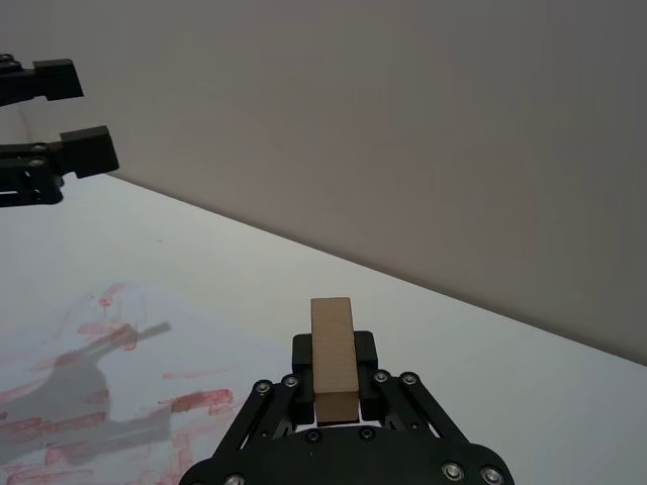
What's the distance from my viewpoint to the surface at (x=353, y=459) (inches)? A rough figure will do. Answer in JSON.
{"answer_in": 4}

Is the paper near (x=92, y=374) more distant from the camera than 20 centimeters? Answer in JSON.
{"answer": true}

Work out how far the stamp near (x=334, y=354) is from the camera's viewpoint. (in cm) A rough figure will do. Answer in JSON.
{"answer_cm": 15}

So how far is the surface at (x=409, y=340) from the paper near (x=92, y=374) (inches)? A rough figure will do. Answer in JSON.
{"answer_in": 10}

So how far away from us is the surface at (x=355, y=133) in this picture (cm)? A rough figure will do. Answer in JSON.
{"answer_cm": 40}

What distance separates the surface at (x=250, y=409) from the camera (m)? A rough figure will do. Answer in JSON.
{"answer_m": 0.13}

